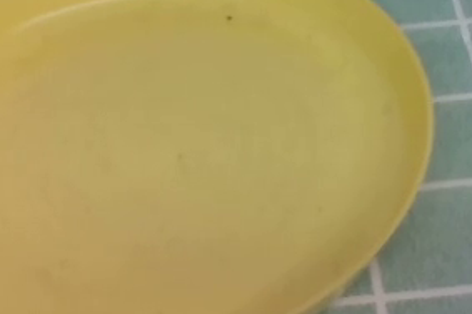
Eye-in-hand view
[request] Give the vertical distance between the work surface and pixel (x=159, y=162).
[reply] Relative to the work surface, the height of pixel (x=159, y=162) is 0.0 cm.
